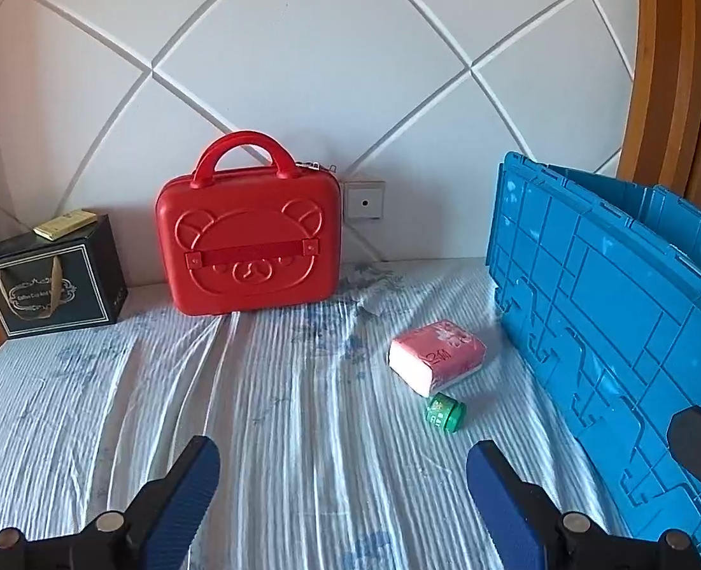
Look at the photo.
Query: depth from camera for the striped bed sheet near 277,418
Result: 46.4 centimetres
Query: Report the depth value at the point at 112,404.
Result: 45.4 centimetres
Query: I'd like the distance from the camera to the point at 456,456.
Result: 42.2 centimetres
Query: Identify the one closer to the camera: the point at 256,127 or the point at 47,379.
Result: the point at 47,379
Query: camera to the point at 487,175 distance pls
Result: 78.4 centimetres
